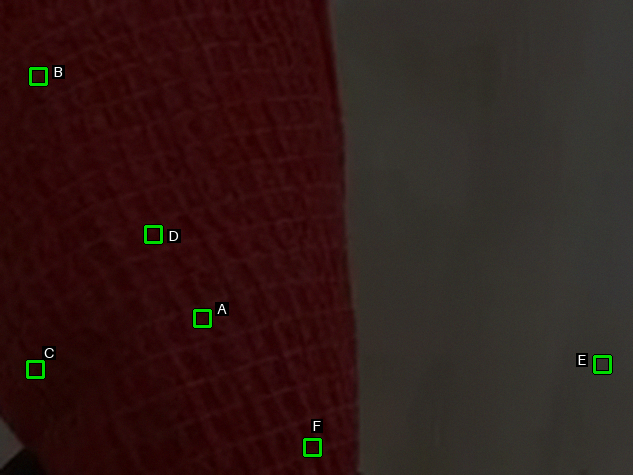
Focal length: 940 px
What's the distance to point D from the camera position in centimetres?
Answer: about 8.0 cm
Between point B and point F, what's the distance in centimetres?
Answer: about 4.1 cm
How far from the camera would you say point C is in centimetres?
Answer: about 8.0 cm
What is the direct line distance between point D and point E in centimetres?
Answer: about 24.5 cm
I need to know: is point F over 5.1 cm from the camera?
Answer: yep
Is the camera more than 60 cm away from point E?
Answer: nope
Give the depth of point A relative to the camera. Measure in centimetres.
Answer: about 7.8 cm
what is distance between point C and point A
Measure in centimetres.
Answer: about 1.6 cm
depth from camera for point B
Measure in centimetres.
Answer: about 8.3 cm
